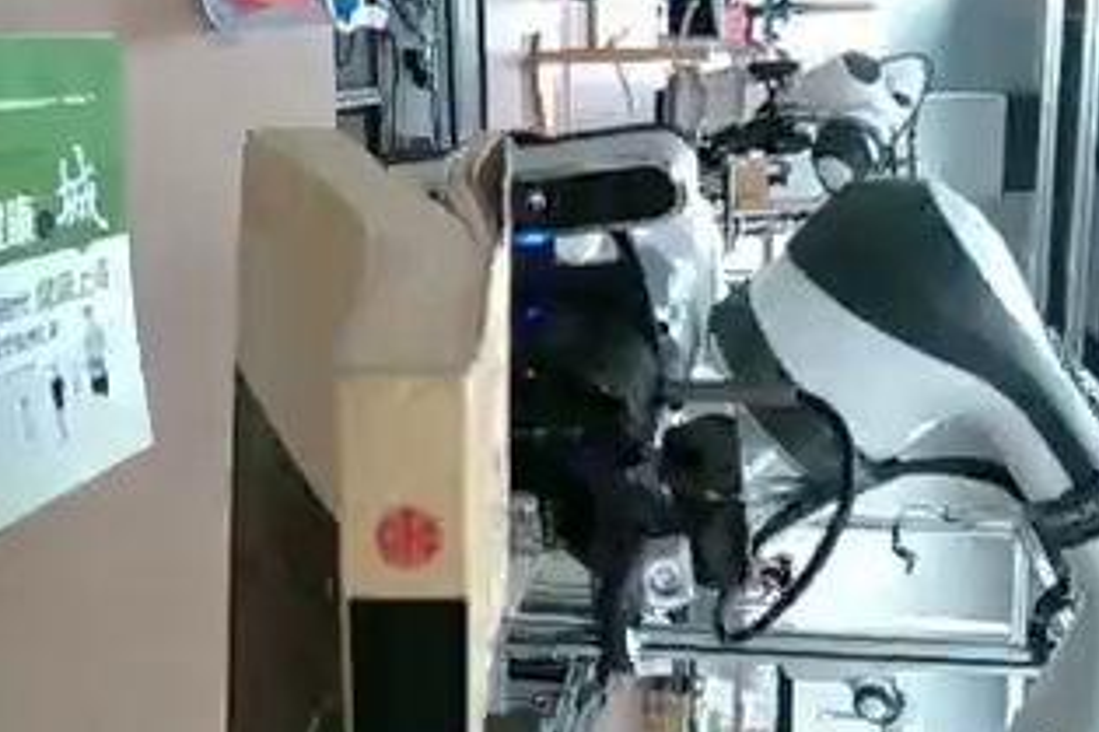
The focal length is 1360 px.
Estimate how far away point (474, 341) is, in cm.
11.7
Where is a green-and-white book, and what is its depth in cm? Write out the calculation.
Pixel: (22, 113)
Edges: (18, 35), (51, 500)
Apparent size = √((51 − 18)² + (500 − 35)²) = 466 px
True size ≈ 23.8 cm
Depth = focal length × true size ÷ apparent size = 1360 × 23.8 ÷ 466 = 69.5 cm
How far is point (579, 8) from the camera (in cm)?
263.7
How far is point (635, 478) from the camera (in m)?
0.46
